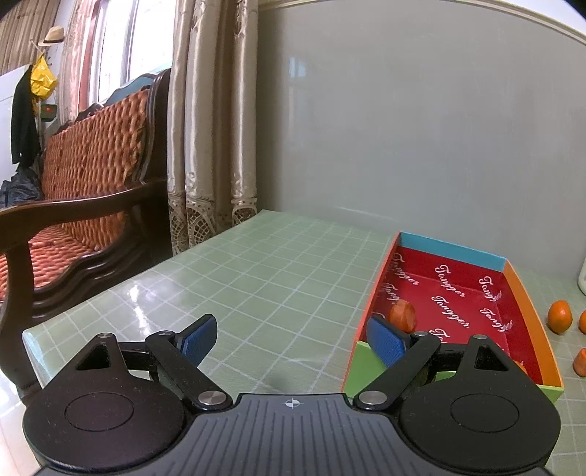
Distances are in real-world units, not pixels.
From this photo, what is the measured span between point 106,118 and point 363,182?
0.862 metres

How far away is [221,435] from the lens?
0.047m

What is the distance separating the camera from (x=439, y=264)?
0.330m

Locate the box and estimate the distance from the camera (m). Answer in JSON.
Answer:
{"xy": [524, 292], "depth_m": 0.211}

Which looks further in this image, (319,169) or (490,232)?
(319,169)

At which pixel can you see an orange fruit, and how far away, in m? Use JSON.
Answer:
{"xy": [402, 314], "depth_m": 0.231}

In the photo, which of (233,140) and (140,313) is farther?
(233,140)

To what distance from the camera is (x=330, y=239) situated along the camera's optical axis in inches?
18.03

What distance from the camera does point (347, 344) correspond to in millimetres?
232

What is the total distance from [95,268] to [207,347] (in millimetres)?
602

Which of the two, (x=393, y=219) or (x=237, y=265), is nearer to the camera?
(x=237, y=265)

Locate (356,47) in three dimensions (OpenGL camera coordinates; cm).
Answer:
(12.9, 42.1, -43.4)

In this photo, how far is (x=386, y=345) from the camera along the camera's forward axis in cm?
11.4

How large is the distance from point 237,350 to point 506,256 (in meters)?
0.525

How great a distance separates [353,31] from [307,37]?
0.108 meters

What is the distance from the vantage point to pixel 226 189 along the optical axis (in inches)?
24.05

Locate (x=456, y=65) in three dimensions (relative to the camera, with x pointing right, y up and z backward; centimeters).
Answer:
(30.7, 35.3, -35.7)

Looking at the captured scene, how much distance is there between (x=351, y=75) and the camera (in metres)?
0.465

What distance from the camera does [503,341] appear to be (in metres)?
0.220
